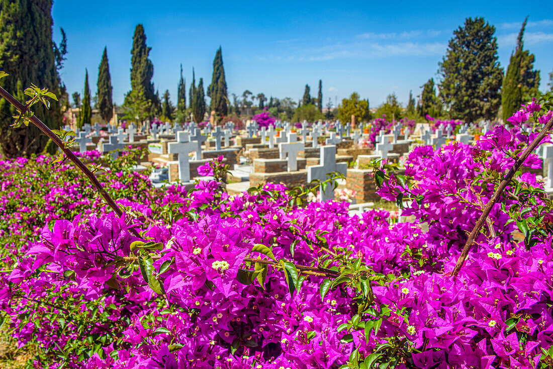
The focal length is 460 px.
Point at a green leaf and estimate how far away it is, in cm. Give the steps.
Location: (289, 275)
Opposite edges: (286, 261), (293, 293)
Size in the image = √((293 − 286)² + (293 − 261)²) = 33 px
Physical size ≈ 5.8 cm
Depth = focal length × physical size / size in the image = 460 × 5.8 / 33 = 80.8 cm
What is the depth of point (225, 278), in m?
0.78
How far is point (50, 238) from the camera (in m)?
0.80
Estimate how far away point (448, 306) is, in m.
0.82
